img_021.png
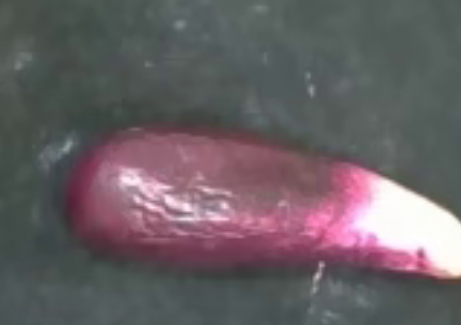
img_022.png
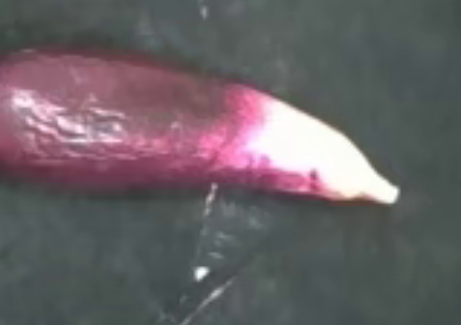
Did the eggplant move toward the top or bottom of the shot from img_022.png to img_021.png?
bottom
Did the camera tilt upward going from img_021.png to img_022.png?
no
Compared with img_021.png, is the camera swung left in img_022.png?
no
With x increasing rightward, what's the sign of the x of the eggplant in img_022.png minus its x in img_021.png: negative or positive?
negative
